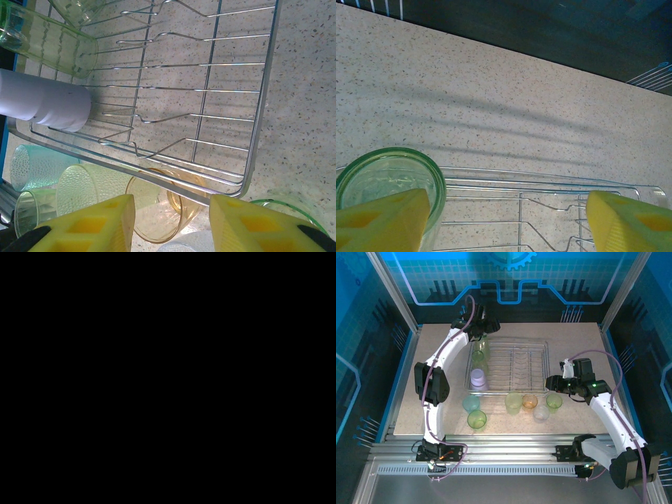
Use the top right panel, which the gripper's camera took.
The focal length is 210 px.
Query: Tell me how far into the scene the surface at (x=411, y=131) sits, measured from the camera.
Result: 27.7 cm
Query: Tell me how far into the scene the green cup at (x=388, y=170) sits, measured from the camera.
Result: 12.7 cm
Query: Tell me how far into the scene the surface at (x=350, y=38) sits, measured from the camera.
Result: 27.3 cm
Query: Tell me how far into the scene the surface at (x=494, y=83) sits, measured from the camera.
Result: 34.7 cm
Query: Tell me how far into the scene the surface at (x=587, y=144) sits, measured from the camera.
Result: 40.0 cm
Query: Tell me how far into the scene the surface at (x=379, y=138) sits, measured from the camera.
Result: 25.9 cm
